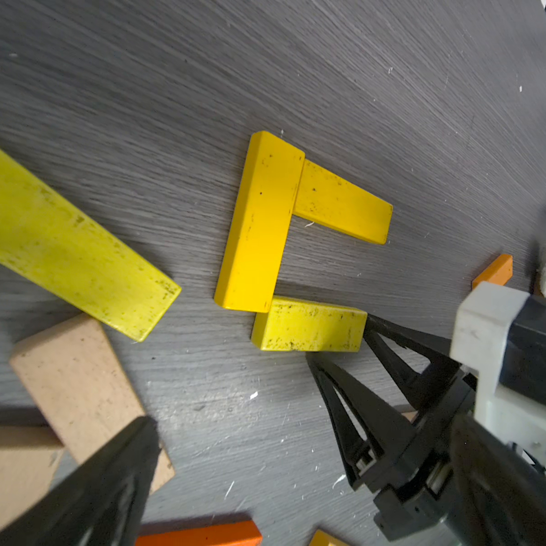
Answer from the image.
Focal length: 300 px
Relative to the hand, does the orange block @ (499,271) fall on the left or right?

Right, as far as I can tell.

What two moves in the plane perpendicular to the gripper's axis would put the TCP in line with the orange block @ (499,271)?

Move 25.5cm to the right and 9.4cm down.

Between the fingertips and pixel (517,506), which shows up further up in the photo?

The fingertips are further up in the photo.

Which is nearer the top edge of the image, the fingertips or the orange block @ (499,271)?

The orange block @ (499,271) is nearer the top of the image than the fingertips.

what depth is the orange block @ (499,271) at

I'd estimate 38.2cm.

